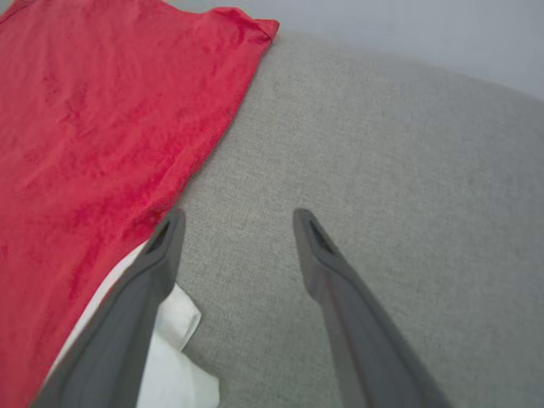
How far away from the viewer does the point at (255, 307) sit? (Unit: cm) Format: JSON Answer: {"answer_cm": 18.3}
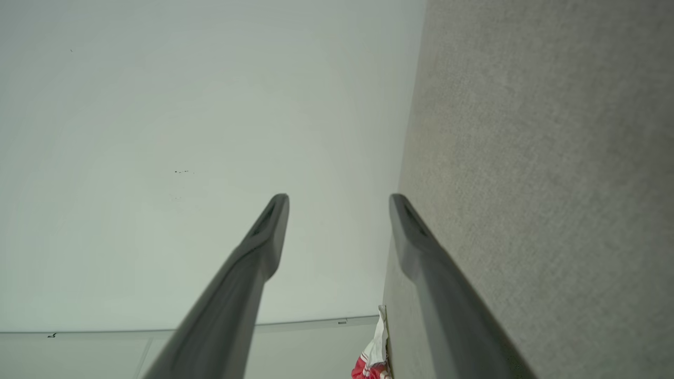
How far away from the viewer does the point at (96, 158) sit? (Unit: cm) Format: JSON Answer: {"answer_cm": 62.6}
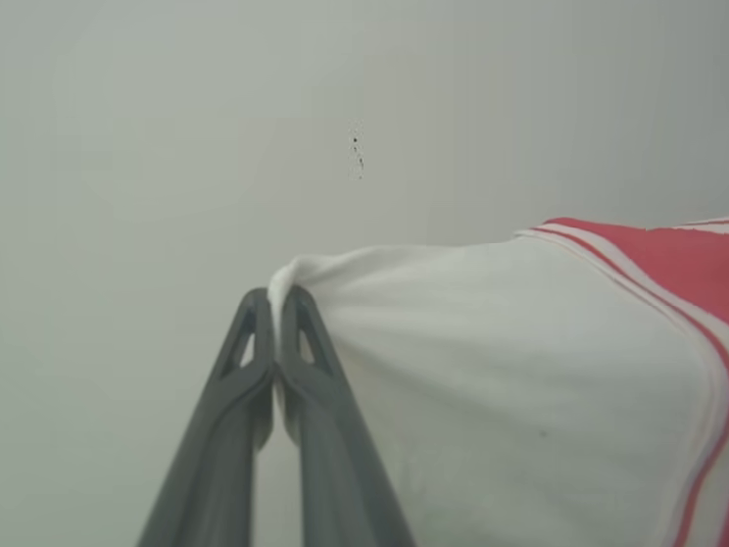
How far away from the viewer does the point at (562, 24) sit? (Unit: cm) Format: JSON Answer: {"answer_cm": 64.0}
